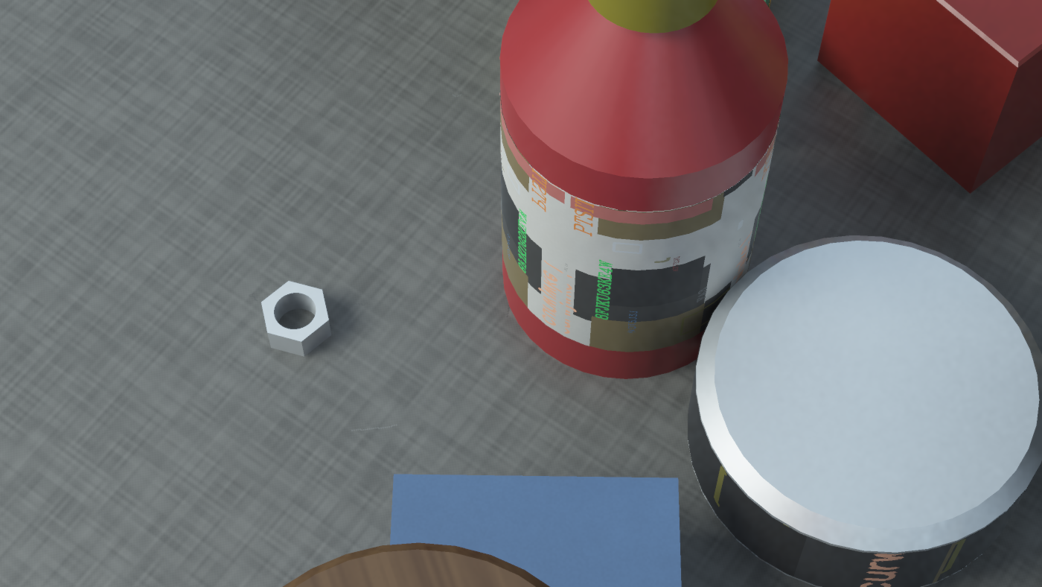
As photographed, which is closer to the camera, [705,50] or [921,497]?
[705,50]

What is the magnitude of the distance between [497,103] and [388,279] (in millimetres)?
64

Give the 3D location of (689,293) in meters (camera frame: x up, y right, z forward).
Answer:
(0.000, 0.041, 0.461)

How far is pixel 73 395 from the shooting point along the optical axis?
49.2cm

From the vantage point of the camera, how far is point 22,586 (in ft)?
1.529

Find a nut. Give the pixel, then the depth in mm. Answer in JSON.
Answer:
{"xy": [290, 302], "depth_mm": 501}

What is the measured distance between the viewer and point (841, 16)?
52.1 centimetres

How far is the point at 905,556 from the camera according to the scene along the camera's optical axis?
1.446ft

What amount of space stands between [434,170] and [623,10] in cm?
14.3

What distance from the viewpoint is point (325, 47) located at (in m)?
0.547

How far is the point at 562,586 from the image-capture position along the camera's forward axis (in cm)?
43.1

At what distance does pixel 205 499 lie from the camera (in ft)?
1.567

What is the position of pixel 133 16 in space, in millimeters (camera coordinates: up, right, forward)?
(80, -112, 553)

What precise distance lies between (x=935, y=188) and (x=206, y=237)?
199 millimetres

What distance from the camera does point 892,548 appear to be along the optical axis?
1.435 feet

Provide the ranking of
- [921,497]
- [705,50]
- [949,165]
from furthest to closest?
[949,165] > [921,497] > [705,50]

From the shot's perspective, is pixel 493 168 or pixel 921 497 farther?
pixel 493 168

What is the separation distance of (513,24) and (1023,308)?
0.167m
